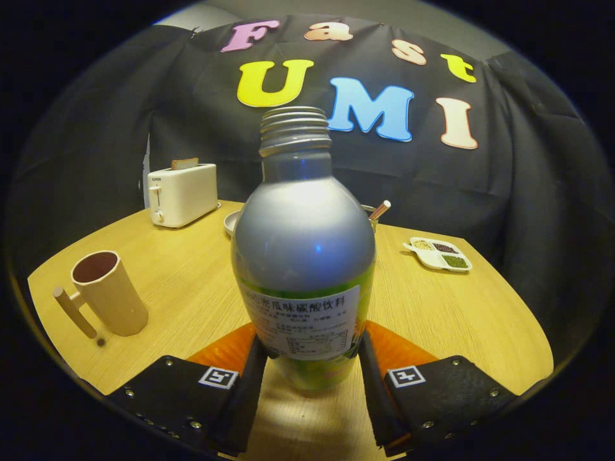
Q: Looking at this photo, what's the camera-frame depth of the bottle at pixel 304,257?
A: roughly 2.7 inches
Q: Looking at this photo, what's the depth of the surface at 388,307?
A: roughly 10.5 inches
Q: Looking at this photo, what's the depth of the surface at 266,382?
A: roughly 5.9 inches
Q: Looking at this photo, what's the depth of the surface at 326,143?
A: roughly 3.0 inches
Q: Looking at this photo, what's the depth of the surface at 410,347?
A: roughly 3.5 inches
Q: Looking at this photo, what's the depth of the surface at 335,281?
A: roughly 2.8 inches
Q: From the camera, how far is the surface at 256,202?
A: roughly 3.0 inches
